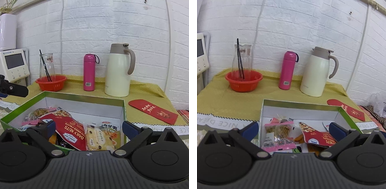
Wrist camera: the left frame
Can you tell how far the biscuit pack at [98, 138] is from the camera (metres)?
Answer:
Estimated at 0.205 metres.
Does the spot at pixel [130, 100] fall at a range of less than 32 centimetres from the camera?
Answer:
No.
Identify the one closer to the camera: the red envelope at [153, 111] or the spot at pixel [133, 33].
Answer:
It's the red envelope at [153, 111].
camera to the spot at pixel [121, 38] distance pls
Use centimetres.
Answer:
I'd estimate 53.7 centimetres.
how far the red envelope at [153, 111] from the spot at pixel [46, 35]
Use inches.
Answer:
Around 29.7 inches, point to point.
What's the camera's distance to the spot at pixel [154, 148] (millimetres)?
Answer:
Somewhere near 54 millimetres.
